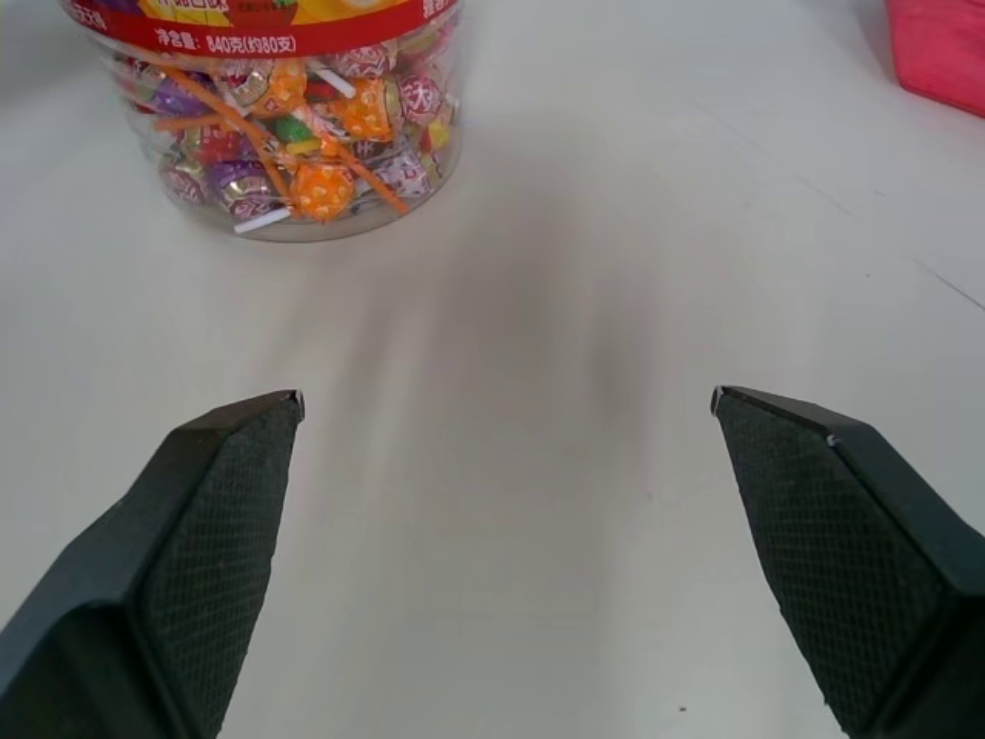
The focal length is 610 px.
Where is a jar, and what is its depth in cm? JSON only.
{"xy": [288, 119], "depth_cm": 18.4}
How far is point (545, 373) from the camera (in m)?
0.19
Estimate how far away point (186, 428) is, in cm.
7.6
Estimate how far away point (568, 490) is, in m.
0.17
